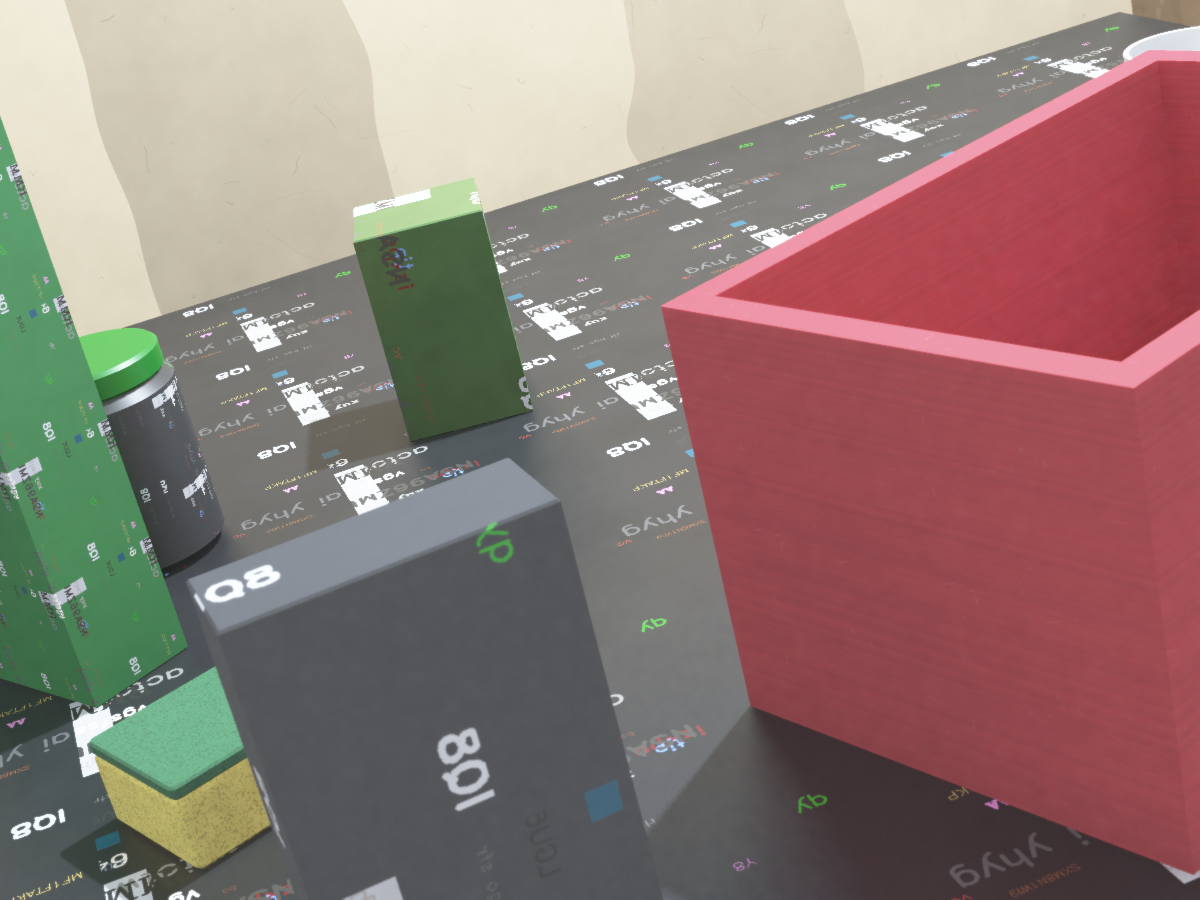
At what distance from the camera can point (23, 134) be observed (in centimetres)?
135.9

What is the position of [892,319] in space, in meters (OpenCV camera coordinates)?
(0.114, -0.051, 0.760)

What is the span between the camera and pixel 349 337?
1289mm

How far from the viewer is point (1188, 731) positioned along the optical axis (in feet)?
1.97

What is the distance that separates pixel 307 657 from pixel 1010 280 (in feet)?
1.36

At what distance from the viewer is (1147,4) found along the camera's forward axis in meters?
3.92

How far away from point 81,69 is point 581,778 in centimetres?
96.5

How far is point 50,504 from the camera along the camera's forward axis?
2.813 ft

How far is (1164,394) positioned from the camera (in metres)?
0.56

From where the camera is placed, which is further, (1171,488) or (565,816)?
(1171,488)

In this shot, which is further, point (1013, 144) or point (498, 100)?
point (498, 100)

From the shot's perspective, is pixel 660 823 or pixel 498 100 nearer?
pixel 660 823

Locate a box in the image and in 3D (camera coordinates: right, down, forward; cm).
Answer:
(440, 309), at (-8.7, -7.7, 106.8)

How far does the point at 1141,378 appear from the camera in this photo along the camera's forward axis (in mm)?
555

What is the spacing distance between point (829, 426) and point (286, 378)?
648 millimetres

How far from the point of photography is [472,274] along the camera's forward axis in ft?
3.49

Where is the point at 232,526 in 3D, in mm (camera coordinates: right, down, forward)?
(-196, 41, 1044)

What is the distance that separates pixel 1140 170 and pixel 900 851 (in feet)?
1.13
